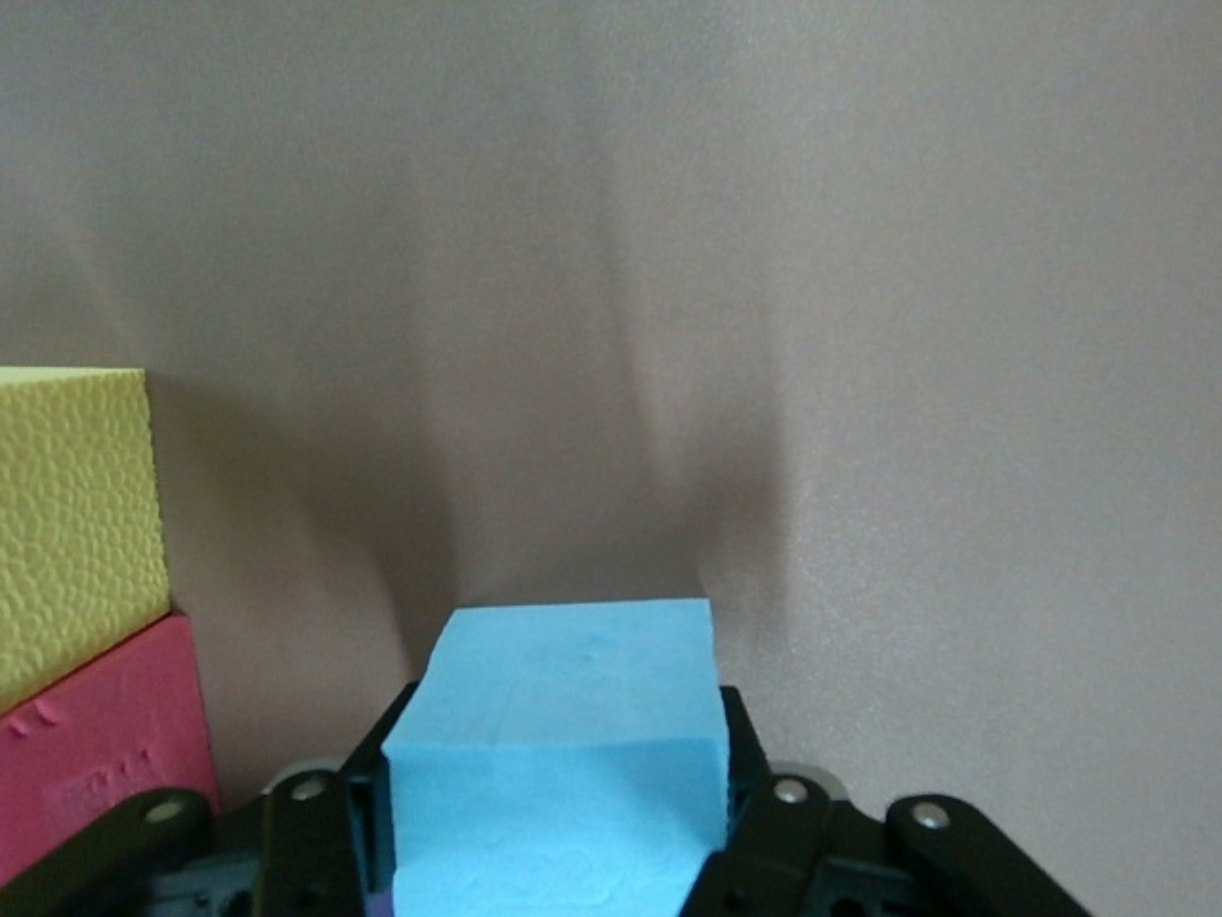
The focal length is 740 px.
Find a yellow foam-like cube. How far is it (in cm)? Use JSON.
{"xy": [83, 554], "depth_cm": 15.4}
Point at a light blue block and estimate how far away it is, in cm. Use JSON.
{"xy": [558, 749], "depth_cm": 12.0}
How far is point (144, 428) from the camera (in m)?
0.171
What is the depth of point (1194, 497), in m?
0.162
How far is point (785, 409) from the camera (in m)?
0.164
